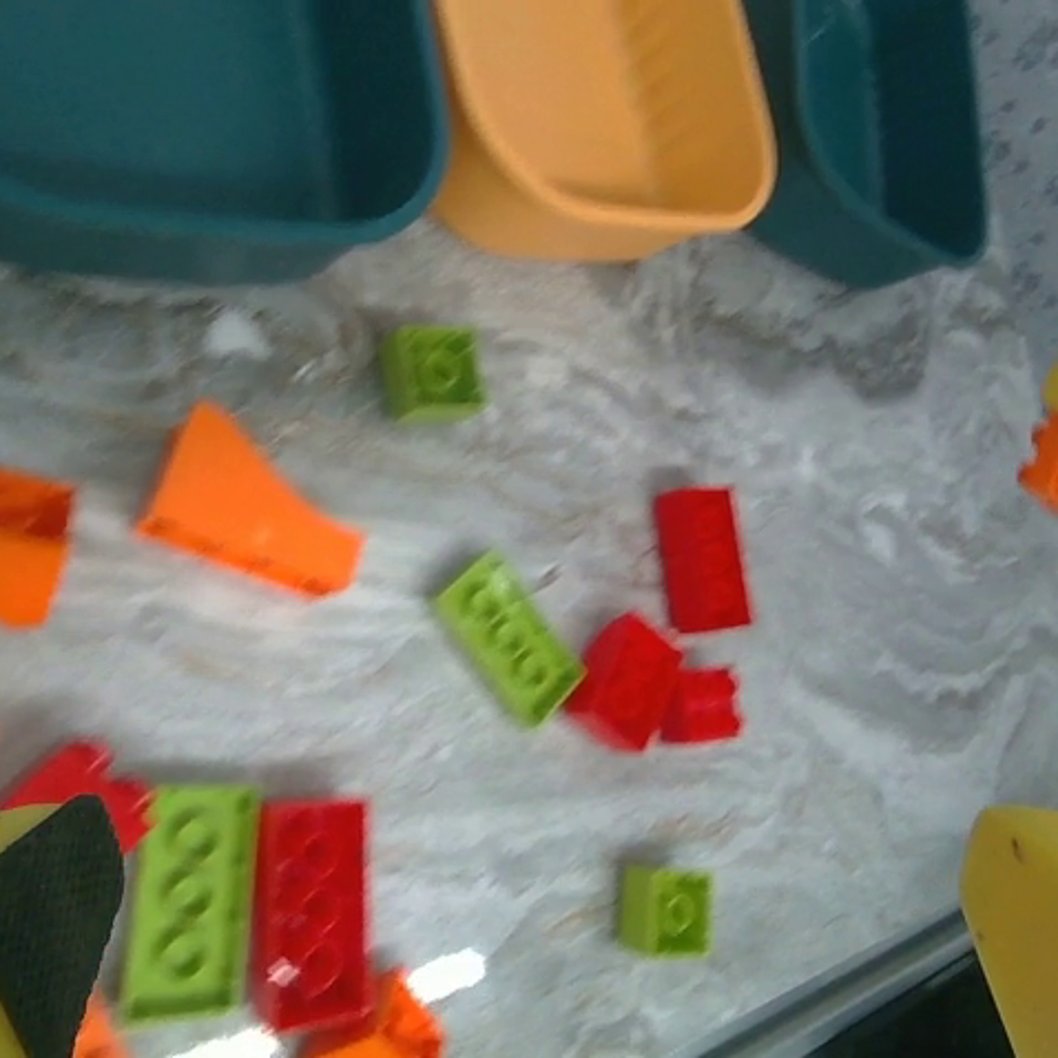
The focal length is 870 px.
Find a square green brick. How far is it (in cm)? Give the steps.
Pixel: (665, 908)
Opposite edges: (621, 908), (709, 917)
Size in the image = √((709 − 621)² + (917 − 908)²) = 88 px
True size ≈ 3.6 cm
Depth = focal length × true size ÷ size in the image = 870 × 3.6 ÷ 88 = 35.6 cm
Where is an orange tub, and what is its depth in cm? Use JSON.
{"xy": [614, 140], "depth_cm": 41.5}
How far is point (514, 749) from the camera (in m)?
0.333
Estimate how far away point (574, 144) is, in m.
0.401
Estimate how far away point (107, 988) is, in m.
0.242
